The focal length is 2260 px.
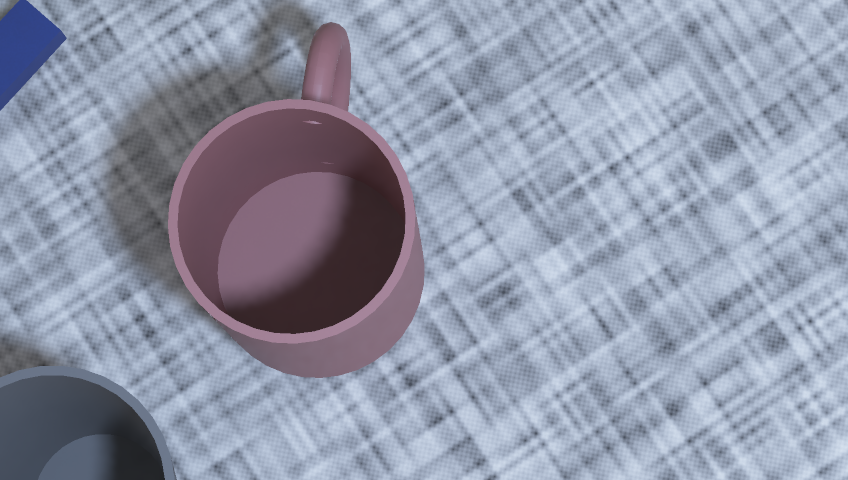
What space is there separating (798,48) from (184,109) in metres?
0.224

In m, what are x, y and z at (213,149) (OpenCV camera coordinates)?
(-0.067, -0.029, 0.715)

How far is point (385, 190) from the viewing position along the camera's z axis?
2.590ft

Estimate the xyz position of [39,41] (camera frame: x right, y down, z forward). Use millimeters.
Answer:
(-139, -72, 815)

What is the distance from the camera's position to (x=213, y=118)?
0.822 meters

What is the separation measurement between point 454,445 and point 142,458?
111 millimetres

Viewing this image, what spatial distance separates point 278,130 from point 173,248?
61 millimetres

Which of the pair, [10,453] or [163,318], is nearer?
[10,453]

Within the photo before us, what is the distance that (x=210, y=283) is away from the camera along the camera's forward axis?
0.777m

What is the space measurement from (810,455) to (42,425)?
0.879ft

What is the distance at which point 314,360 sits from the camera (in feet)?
2.456

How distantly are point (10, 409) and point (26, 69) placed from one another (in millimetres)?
144

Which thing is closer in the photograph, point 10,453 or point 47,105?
point 10,453

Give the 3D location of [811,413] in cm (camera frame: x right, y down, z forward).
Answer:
(13.7, 6.1, 79.9)

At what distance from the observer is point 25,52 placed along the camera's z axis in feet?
2.674

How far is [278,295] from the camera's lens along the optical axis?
2.647ft

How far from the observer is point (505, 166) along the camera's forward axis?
2.677 feet

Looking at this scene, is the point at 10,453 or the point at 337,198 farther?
the point at 337,198

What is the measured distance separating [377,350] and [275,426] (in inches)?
1.95

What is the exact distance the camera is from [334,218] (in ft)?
2.660

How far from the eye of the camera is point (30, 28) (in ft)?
2.678
